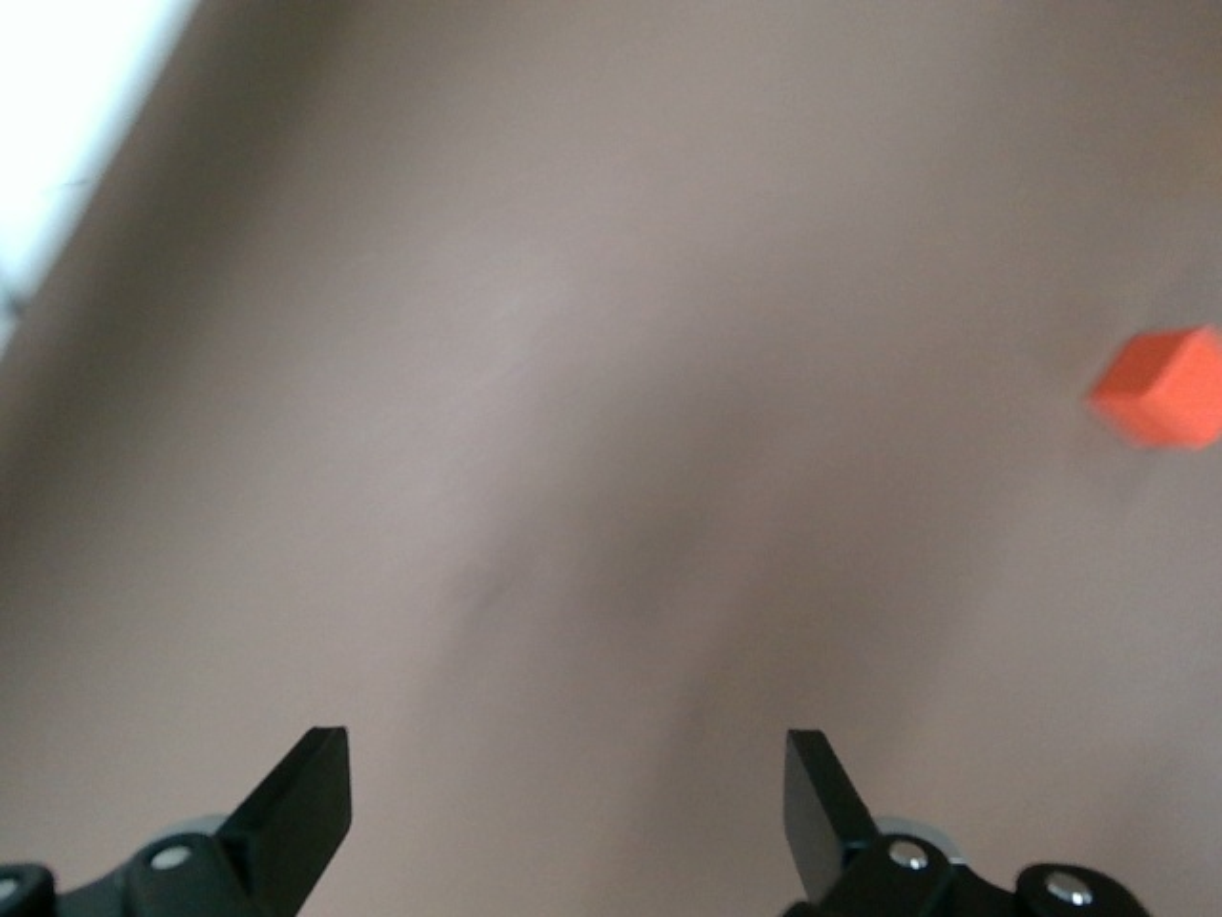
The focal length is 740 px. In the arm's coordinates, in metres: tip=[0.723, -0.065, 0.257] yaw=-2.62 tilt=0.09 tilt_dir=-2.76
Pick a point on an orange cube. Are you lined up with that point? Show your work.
Orange cube: pixel (1159, 390)
Where the gripper would land: (560, 531)
Offset right in the image ≈ 0.334 m
Offset up in the image ≈ 0.075 m
Image right, in the arm's axes = (cos(yaw), sin(yaw)) = (cos(-2.62), sin(-2.62)) = (-0.867, -0.498)
Image up, in the arm's axes = (-sin(yaw), cos(yaw)) = (0.498, -0.867)
Move = offset right × image right + offset up × image up = 0.334 × (-0.867, -0.498) + 0.075 × (0.498, -0.867) = (-0.252, -0.231) m
Target = tip + move = (0.723, -0.065) + (-0.252, -0.231) = (0.471, -0.296) m
Distance to move = √((-0.252)² + (-0.231)²) = 0.342 m
Lined up (within 0.02 m)? 0.342 ≥ 0.02, so no
